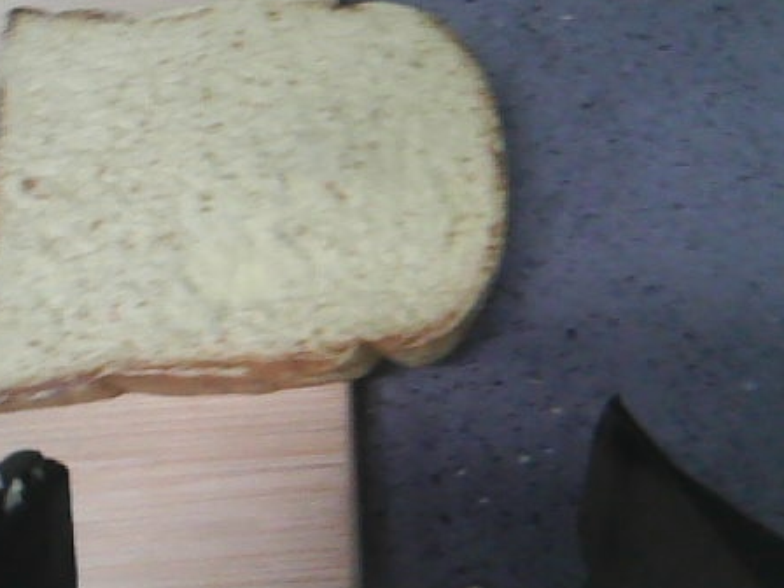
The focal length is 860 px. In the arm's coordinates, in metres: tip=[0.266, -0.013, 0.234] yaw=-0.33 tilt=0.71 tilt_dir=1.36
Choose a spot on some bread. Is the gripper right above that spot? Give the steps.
Bread: at (247, 195)
Going straight down, the gripper lands at: (373, 543)
Offset right in the picture ≈ -0.029 m
Offset up in the picture ≈ 0.090 m
Picture right, in the arm's axes = (cos(yaw), sin(yaw)) = (cos(-0.33), sin(-0.33)) = (0.946, -0.324)
Picture up, in the arm's axes = (-sin(yaw), cos(yaw)) = (0.324, 0.946)
Move = offset right × picture right + offset up × picture up = -0.029 × (0.946, -0.324) + 0.090 × (0.324, 0.946) = (0.002, 0.095) m
Target = tip + move = (0.266, -0.013) + (0.002, 0.095) = (0.268, 0.082) m
Length of the move = √(0.002² + 0.095²) = 0.095 m
Lined up (within 0.02 m)? 0.095 ≥ 0.02, so no
